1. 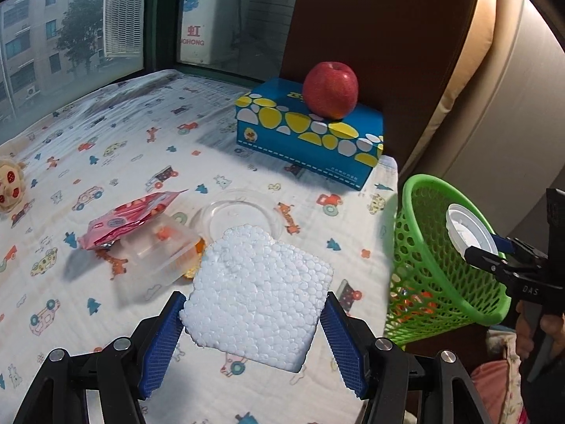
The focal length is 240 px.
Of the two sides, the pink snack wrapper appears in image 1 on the left.
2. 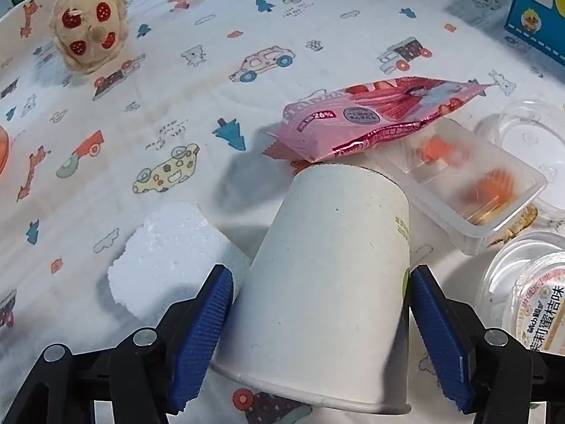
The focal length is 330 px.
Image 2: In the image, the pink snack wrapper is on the right.
